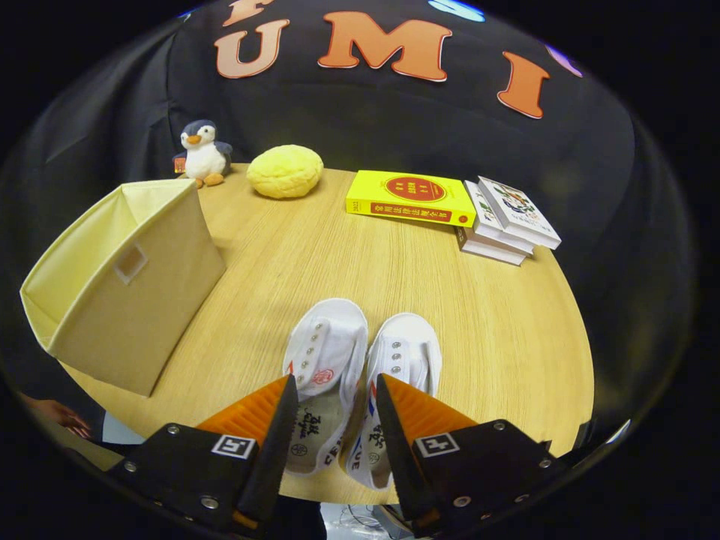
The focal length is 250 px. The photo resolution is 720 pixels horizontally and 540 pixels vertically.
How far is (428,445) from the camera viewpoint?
0.203ft

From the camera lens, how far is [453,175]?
63.0cm

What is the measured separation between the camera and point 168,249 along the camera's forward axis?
0.681 feet

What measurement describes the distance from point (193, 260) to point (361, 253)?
0.251m

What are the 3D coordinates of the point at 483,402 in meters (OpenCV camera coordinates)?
(0.156, 0.180, 0.230)

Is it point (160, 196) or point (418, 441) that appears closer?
point (418, 441)

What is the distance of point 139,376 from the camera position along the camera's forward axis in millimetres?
165

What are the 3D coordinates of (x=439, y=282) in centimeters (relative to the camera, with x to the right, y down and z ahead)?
(12.2, 2.1, 36.4)

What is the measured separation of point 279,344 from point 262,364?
36mm

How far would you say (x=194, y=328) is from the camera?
26.5cm

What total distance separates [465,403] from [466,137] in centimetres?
68.7

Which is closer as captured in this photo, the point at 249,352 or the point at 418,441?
the point at 418,441

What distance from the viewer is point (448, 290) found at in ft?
1.159

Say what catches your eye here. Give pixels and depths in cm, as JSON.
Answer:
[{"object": "table", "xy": [507, 316], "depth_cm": 32.6}, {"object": "box", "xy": [125, 277], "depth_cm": 15.1}]

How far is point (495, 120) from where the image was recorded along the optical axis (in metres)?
0.464

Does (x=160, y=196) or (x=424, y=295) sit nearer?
(x=160, y=196)

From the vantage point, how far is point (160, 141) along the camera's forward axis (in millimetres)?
611

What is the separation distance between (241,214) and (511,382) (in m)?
0.580
